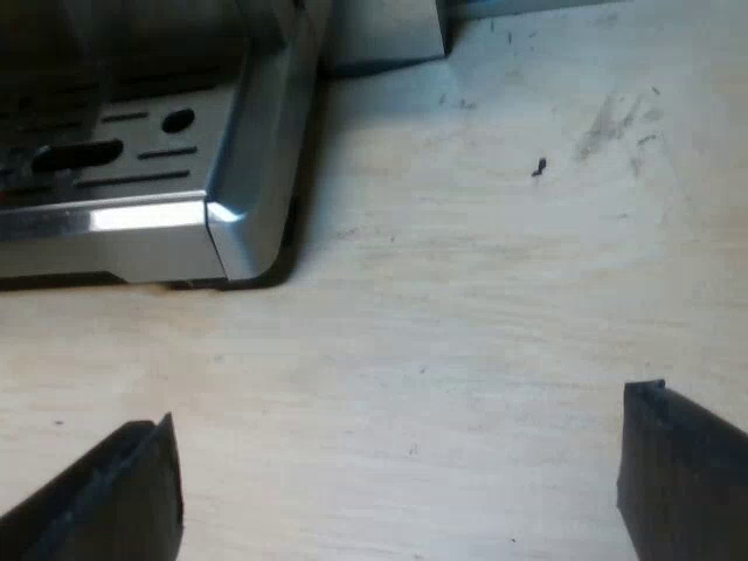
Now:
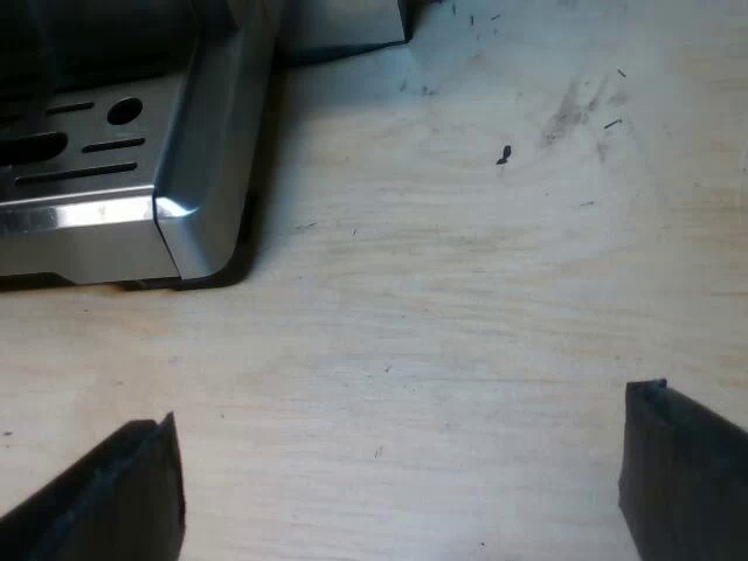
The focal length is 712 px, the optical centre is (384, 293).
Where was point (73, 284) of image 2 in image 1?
[124, 283]
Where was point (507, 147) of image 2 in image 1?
[543, 160]
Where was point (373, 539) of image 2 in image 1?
[407, 532]
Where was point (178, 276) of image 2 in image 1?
[224, 277]
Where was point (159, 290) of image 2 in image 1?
[206, 290]
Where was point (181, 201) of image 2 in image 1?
[231, 207]
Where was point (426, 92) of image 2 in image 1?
[464, 106]
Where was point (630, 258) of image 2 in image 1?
[661, 270]
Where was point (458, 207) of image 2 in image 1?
[494, 217]
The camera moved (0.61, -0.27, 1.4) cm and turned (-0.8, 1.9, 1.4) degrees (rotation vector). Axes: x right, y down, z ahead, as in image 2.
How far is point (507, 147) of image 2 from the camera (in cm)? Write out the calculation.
In image 1: (543, 160)
Lens distortion: small
Corrected for the turn = (543, 160) rotated by (0.8, -1.9, -1.4) degrees = (515, 147)
Disparity in x = 515 - 507 = 8 px, too small to triangulate
Estimated depth: about 37.0 cm
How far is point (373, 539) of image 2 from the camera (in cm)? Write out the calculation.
In image 1: (407, 532)
Lens distortion: small
Corrected for the turn = (407, 532) rotated by (0.8, -1.9, -1.4) degrees = (389, 520)
Disparity in y = 520 - 539 = -19 px
Pixels from centre = 520 - 293 = 227 px
Depth = (focal length * move down - pixels from centre * move ahead) / disparity = (712 * (-0.27) - 227 * 1.4) / (-19) = (-192.24 - 317.8) / (-19) = -510.04 / (-19) = 26.8 cm
